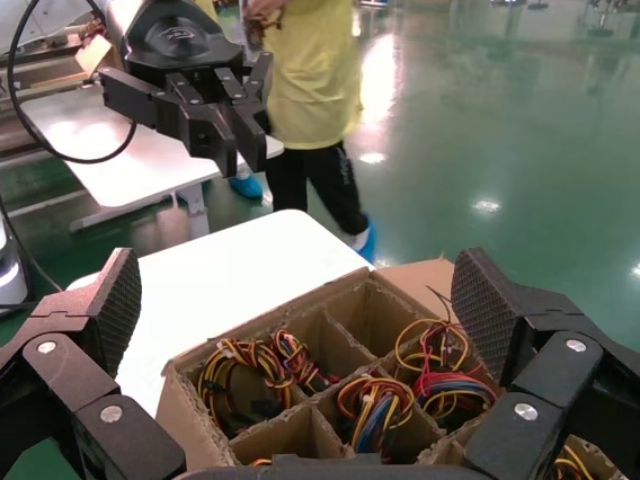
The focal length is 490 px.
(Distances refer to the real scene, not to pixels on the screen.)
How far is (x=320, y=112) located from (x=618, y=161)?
6.520ft

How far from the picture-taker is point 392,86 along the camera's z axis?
11.918 feet

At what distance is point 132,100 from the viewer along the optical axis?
1.014ft

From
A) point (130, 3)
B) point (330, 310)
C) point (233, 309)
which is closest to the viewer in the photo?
point (130, 3)

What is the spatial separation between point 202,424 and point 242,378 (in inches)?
3.31

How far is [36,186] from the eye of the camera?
226.5 centimetres

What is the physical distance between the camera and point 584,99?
3.359 meters

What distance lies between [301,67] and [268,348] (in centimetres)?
94.9

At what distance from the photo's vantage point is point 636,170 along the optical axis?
2.553 metres

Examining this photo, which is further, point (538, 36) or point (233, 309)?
point (538, 36)

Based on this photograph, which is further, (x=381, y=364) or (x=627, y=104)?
(x=627, y=104)

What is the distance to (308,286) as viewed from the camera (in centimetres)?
93.1

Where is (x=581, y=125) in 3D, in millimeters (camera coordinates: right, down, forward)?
(1503, -664, 3019)

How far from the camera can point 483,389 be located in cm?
42.6

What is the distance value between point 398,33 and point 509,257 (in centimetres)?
362.2

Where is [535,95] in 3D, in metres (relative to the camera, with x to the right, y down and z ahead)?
(1.418, -0.964, 3.427)

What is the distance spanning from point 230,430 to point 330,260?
55.3 centimetres

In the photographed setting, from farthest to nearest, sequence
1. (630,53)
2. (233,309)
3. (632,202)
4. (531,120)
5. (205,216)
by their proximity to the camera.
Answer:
(630,53), (531,120), (632,202), (205,216), (233,309)

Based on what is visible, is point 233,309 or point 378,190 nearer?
point 233,309

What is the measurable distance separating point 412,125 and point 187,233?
5.385 ft

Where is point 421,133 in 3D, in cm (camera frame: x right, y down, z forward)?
(58.3, -62.2, 294.8)

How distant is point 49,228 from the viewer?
6.600 feet

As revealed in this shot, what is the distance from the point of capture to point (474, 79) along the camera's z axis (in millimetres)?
3716
